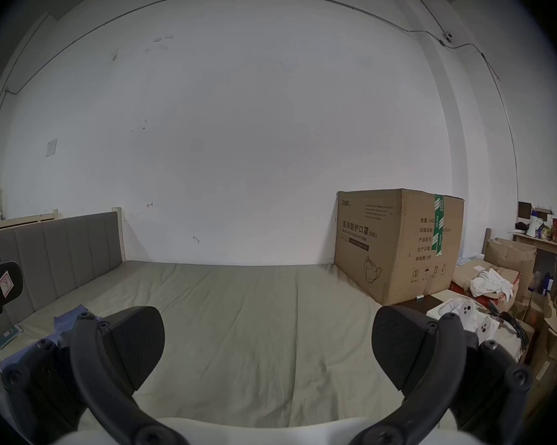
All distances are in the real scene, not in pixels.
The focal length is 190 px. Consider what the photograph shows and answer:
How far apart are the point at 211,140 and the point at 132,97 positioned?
80.9cm

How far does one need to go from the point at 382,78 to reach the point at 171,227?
2002 millimetres

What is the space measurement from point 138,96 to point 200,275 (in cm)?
138.4

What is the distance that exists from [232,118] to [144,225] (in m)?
0.922

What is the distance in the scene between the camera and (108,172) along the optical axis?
0.952 m

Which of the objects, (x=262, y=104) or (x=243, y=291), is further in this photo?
(x=262, y=104)

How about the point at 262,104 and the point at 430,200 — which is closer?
the point at 430,200

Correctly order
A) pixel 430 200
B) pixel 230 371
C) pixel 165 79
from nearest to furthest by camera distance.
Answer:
pixel 230 371 → pixel 430 200 → pixel 165 79

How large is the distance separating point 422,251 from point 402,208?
0.238 m

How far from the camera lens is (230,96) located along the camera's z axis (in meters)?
1.029

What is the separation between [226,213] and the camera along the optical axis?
1.126 meters

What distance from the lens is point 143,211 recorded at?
3.400 ft

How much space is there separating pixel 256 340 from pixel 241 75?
4.866ft

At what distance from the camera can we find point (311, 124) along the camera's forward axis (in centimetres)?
112.2

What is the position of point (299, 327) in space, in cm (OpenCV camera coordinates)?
(7.6, 35.5, 56.7)

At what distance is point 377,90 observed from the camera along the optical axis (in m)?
1.122

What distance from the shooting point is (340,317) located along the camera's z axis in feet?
2.046

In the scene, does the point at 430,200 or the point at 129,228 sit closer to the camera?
the point at 430,200

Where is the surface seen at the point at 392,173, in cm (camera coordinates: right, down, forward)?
(86.1, -36.7, 122.1)

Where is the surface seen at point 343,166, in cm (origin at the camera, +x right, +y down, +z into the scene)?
(44.4, -37.6, 118.5)

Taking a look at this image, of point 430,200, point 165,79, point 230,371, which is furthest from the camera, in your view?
point 165,79

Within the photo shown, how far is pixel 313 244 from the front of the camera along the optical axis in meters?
1.229

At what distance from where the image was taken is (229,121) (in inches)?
41.49
